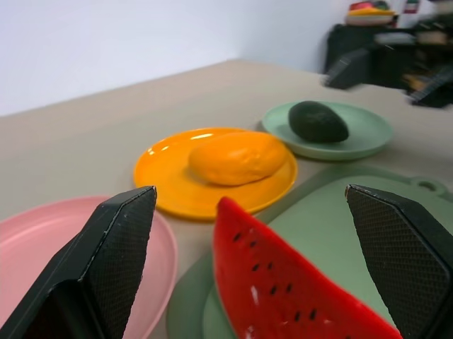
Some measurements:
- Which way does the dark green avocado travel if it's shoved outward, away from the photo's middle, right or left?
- Right.
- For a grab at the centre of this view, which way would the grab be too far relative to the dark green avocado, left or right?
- Left.
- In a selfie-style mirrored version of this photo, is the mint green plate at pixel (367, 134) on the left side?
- Yes.
